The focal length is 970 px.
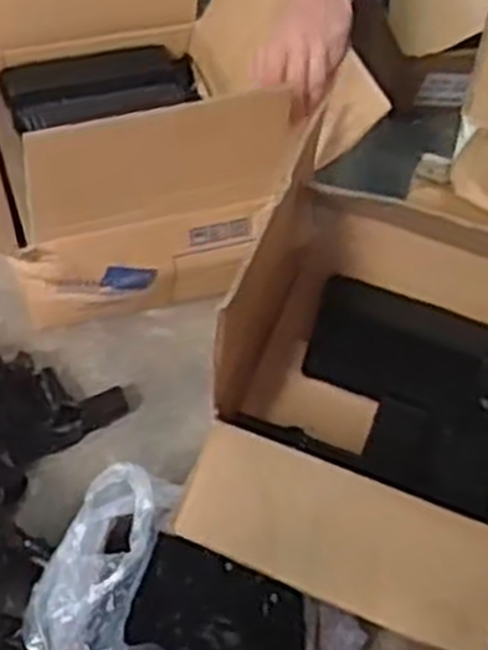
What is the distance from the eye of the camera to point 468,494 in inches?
39.24

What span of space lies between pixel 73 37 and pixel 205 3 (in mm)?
159

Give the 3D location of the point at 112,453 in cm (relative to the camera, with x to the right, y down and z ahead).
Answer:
(-13.1, 12.7, 95.2)

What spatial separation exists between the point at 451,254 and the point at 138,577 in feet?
1.66

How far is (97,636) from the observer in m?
0.75

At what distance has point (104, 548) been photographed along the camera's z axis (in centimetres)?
80.0

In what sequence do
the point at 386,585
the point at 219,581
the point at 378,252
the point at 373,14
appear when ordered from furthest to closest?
the point at 373,14, the point at 378,252, the point at 219,581, the point at 386,585

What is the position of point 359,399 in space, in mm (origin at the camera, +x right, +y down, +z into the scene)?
(119, 79, 1024)

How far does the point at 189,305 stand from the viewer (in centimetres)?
111.8

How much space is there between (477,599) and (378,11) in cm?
82.0

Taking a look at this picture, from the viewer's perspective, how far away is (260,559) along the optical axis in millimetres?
763

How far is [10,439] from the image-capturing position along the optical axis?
3.098ft

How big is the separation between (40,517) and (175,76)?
0.57 meters

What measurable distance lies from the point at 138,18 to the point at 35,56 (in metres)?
0.13

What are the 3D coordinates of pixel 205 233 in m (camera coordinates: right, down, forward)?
(-0.041, -0.094, 1.020)

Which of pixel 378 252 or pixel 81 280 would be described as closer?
pixel 81 280

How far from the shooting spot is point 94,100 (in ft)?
3.68

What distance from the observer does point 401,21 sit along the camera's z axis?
1301mm

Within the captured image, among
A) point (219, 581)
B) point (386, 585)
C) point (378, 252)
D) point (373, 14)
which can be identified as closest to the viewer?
point (386, 585)

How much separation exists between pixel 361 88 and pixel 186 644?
0.55 meters

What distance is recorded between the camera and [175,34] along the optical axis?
117.2 cm

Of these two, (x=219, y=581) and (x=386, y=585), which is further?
(x=219, y=581)
